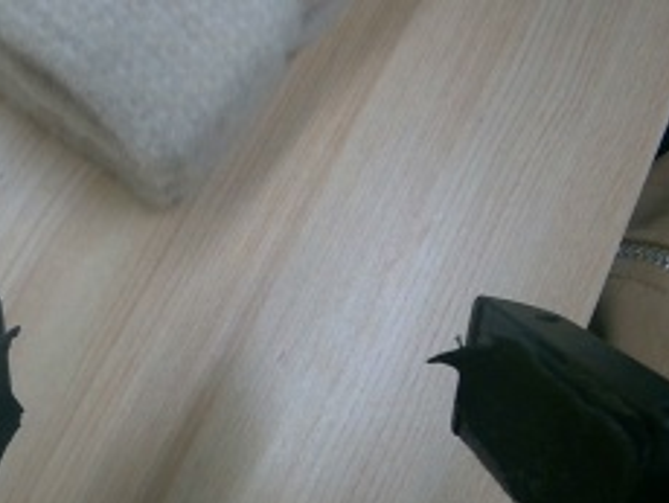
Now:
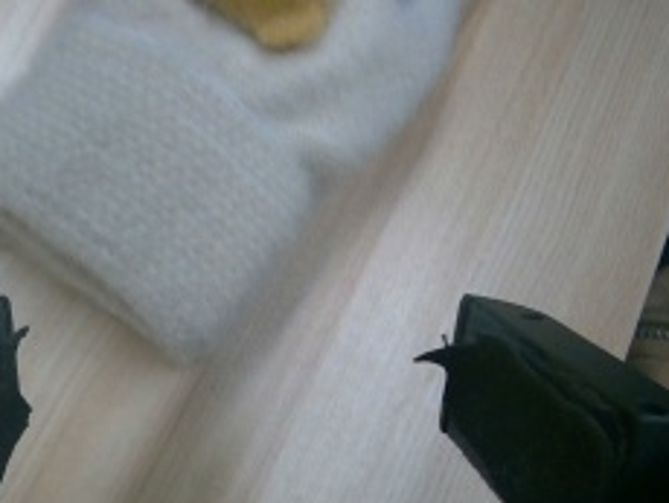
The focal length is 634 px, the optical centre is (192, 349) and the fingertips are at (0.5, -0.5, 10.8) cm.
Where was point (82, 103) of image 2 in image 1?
out of view
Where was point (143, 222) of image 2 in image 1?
[111, 15]
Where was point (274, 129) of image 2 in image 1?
out of view
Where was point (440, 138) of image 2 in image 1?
out of view
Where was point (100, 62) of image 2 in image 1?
out of view
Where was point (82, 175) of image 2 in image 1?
out of view
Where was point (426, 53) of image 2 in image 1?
out of view
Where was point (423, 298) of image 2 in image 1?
[418, 152]
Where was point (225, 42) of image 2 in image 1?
out of view
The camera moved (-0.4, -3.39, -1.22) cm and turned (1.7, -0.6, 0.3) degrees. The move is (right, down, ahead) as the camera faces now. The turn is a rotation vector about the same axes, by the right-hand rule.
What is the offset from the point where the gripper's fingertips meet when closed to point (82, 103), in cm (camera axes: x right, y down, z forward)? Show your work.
Match in image 1: out of view, so can't triangulate
Estimated depth ≈ 13.9 cm
Right of the camera = (x − centre x) × depth ÷ focal length = (82 − 192) × 13.9 ÷ 634 = -2.4 cm
Down from the camera = (y − centre y) × depth ÷ focal length = (103 − 349) × 13.9 ÷ 634 = -5.4 cm
Offset = (right, down, depth) − fingertips = (-2.4, -5.4, 13.9) − (0.5, -0.5, 10.8) = (-2.9, -4.9, 3.1) cm
If I closed now, would that point be between the fingertips? no
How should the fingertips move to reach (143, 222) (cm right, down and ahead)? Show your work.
Match in image 1: (111, 15)
Lens distortion: small
Corrected for the turn = (111, 15) rotated by (-1.7, 0.6, -0.3) degrees = (117, 39)
Shift in y = 39 − 222 = -183 px
Pixels from centre = 39 − 349 = -310 px
Depth = (focal length × move down − pixels from centre × move ahead) ÷ shift = (634 × (-3.39) − (-310) × (-1.22)) ÷ (-183) = (-2149.26 − 378.2) ÷ (-183) = -2527.46 ÷ (-183) = 13.8 cm
Right of the camera = (x − centre x) × depth ÷ focal length = (143 − 192) × 13.8 ÷ 634 = -1.1 cm
Down from the camera = (y − centre y) × depth ÷ focal length = (222 − 349) × 13.8 ÷ 634 = -2.8 cm
Offset = (right, down, depth) − fingertips = (-1.1, -2.8, 13.8) − (0.5, -0.5, 10.8) = (-1.6, -2.3, 3.0) cm
If I closed now, would that point be between the fingertips? no
